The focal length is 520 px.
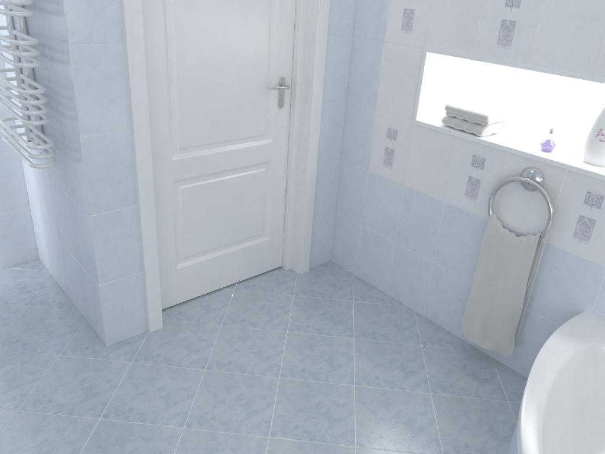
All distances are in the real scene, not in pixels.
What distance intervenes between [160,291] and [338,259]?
117 centimetres

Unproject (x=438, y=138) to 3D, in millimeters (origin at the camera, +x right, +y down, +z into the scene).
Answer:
(642, -416, 2468)

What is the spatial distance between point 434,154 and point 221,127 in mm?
1034

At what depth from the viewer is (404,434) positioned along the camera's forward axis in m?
2.07

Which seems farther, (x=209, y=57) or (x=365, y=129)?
(x=365, y=129)

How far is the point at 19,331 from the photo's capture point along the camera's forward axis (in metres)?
2.49

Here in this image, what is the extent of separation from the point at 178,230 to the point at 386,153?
113 cm

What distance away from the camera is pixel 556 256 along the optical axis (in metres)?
2.17

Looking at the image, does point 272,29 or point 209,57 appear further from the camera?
point 272,29

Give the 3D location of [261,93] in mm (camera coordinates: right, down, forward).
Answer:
(-205, -665, 2616)

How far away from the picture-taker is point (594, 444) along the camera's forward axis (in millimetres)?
1933

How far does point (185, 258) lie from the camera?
8.82 ft

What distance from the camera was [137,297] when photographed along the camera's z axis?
8.00 feet

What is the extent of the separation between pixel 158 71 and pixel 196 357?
127cm

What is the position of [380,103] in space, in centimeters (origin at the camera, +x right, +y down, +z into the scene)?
(40, -63, 268)

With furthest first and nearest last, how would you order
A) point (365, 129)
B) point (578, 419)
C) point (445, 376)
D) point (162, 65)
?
1. point (365, 129)
2. point (445, 376)
3. point (162, 65)
4. point (578, 419)

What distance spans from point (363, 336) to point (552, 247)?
97 centimetres

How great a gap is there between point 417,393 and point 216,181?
1.38m

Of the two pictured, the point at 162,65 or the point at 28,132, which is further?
the point at 28,132

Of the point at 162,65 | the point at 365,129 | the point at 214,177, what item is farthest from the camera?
the point at 365,129

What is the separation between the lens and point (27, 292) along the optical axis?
2783 millimetres

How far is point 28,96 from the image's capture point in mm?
2257

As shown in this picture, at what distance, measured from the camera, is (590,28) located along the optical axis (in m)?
1.87
